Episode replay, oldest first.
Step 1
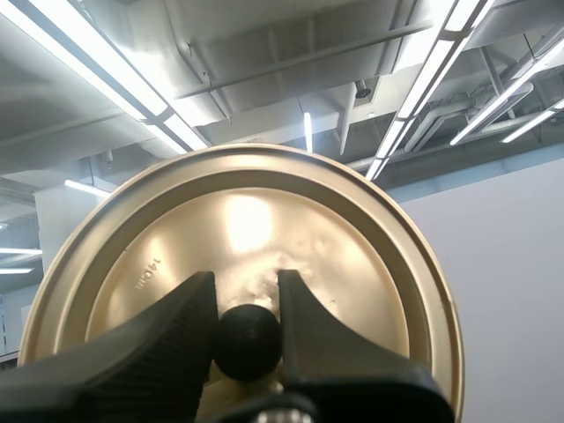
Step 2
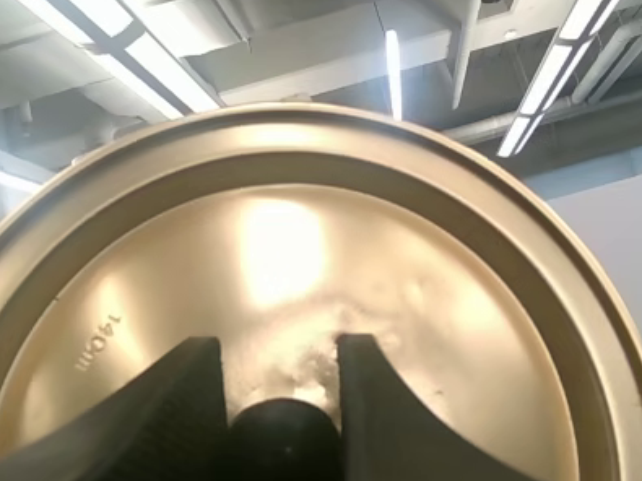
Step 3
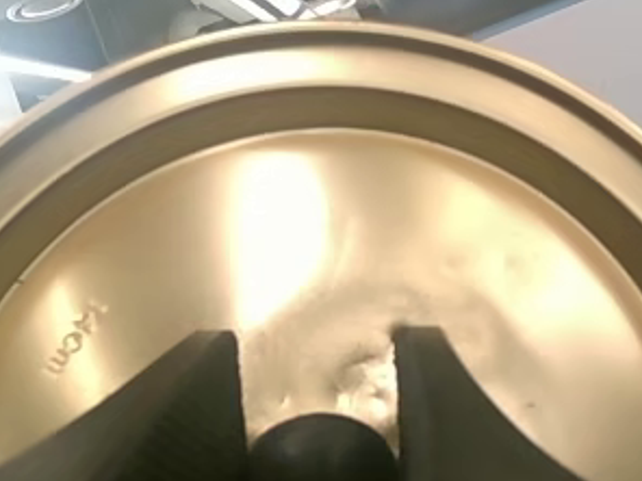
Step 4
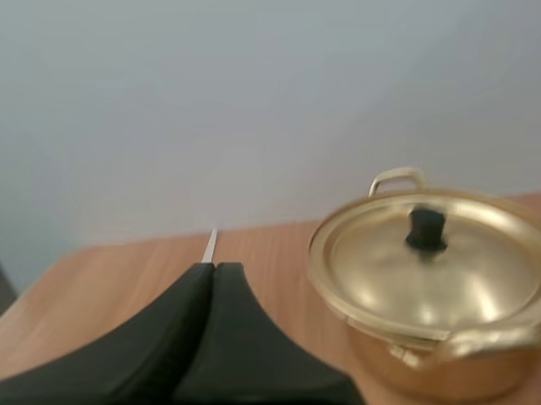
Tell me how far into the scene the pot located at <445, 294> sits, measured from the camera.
24 cm
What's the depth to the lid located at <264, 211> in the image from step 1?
15 cm
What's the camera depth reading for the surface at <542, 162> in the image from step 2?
541 cm
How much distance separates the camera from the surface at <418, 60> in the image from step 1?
251 cm
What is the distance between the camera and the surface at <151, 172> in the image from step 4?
50 cm
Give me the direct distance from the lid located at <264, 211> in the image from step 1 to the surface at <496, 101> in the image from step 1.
442 cm
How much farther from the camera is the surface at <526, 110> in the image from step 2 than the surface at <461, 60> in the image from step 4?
384 cm
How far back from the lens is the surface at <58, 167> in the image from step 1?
335 cm
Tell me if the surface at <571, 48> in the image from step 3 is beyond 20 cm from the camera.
yes
